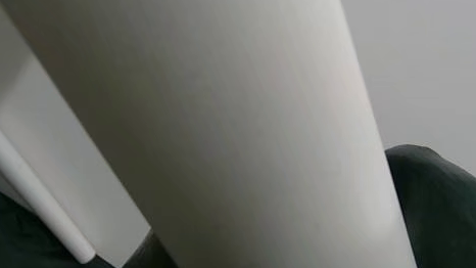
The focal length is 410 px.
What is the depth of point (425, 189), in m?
0.071
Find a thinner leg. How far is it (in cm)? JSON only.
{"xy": [9, 167], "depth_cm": 57.3}
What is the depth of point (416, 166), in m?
0.075
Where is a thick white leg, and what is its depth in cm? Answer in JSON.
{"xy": [216, 80], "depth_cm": 5.7}
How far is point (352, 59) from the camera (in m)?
0.060
